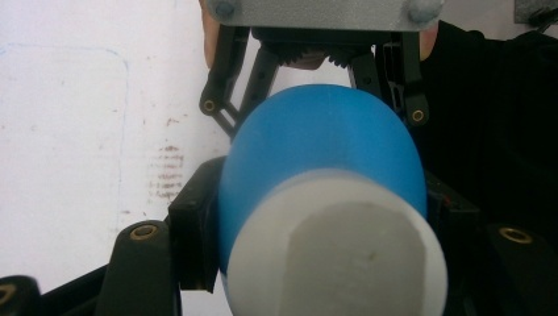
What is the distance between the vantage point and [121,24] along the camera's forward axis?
0.35 meters

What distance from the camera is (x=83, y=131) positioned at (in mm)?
348

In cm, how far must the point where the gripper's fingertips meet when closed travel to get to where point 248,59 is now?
27.1

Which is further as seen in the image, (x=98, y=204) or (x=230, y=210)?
(x=98, y=204)

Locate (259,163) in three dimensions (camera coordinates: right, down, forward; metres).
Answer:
(-0.005, 0.001, 0.068)

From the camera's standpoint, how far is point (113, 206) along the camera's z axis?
346 mm

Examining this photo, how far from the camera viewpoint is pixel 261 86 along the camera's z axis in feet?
0.38

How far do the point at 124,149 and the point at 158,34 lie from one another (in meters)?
0.15

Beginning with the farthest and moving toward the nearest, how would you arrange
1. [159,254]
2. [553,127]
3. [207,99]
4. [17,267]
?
[17,267], [553,127], [207,99], [159,254]

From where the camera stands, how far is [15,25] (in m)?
0.35

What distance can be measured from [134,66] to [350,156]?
36.2 centimetres

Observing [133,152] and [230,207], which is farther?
[133,152]

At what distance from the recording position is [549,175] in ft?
1.03

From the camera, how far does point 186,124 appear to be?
347 millimetres

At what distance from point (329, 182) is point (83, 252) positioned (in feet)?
1.30

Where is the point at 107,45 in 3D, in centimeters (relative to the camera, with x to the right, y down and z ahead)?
(-21.2, -13.9, 35.0)

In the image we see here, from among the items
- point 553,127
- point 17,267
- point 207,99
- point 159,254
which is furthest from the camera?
point 17,267

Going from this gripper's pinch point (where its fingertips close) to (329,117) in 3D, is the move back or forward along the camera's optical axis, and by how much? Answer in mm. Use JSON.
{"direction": "back", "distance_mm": 43}

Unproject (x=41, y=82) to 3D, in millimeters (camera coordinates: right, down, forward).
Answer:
(-293, -94, 350)

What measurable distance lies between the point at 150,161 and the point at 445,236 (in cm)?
34.0

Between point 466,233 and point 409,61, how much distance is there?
67 mm

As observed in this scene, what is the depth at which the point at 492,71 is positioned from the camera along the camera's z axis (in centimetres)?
39.2

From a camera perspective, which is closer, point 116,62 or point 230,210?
point 230,210

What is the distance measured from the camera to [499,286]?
5.6 centimetres

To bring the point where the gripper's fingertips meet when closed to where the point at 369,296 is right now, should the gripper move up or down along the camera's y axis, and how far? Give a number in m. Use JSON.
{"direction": "down", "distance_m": 0.018}

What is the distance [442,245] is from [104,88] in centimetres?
39.2

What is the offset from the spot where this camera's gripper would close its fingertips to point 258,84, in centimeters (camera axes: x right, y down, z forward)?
(-1.8, -3.7, 0.2)
